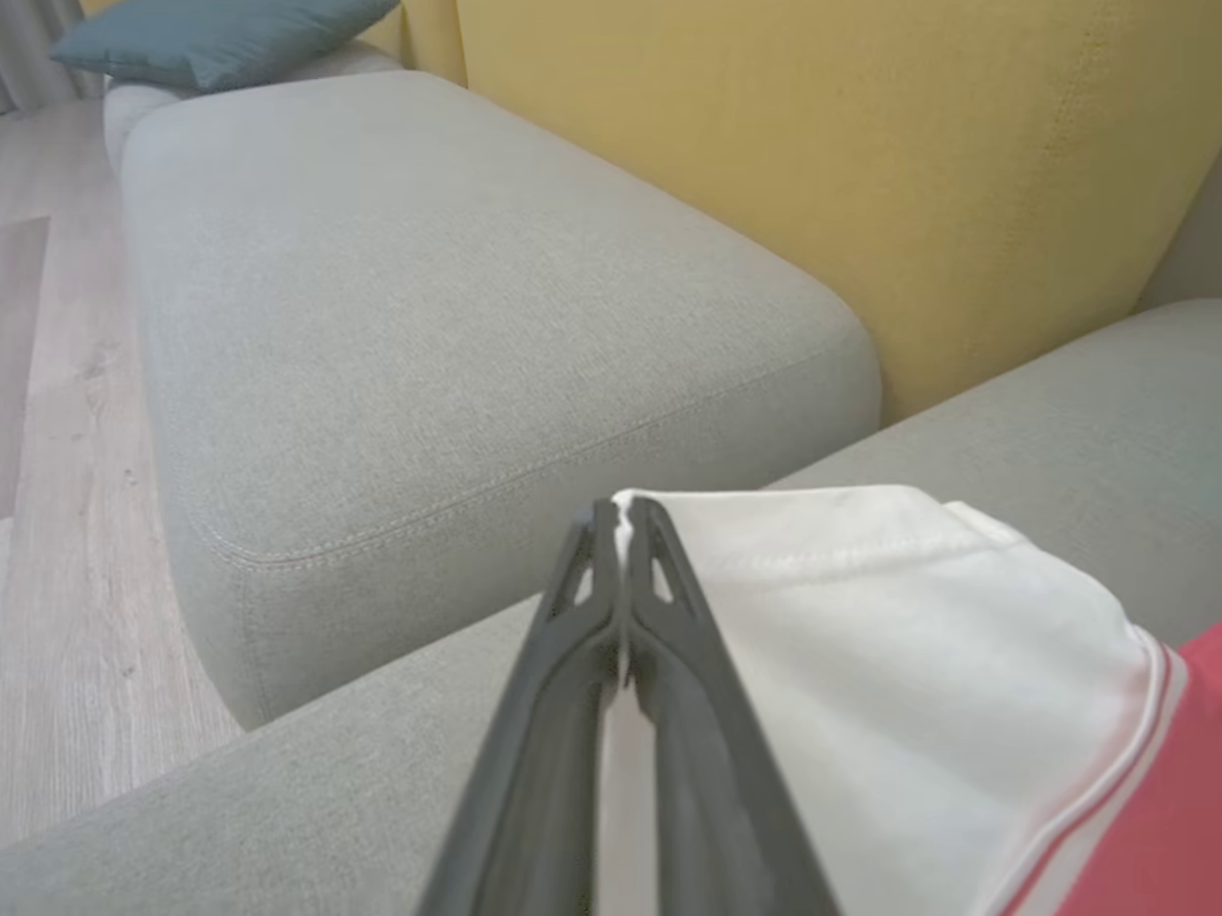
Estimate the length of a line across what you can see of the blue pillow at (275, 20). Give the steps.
True size ≈ 64.5 cm
Edge pixels: (53, 58), (397, 0)
Apparent size = sqrt((397 - 53)^2 + (58 - 0)^2) = 349 px
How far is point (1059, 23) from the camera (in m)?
0.42
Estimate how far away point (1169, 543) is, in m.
0.31
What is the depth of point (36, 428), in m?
0.98
